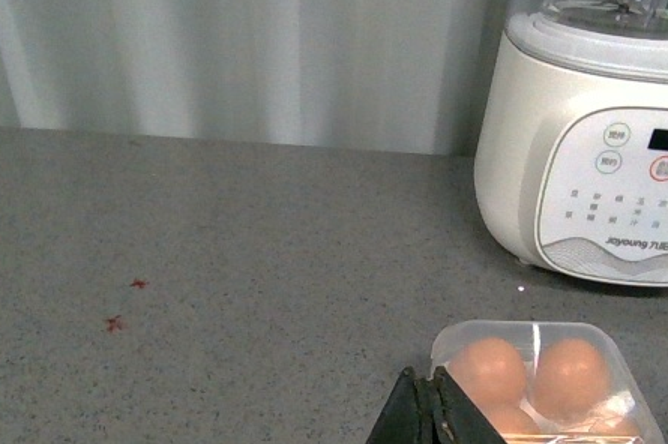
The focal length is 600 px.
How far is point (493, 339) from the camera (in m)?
0.309
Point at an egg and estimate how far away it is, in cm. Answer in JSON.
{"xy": [574, 381], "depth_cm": 29.3}
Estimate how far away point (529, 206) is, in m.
0.423
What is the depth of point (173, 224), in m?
0.520
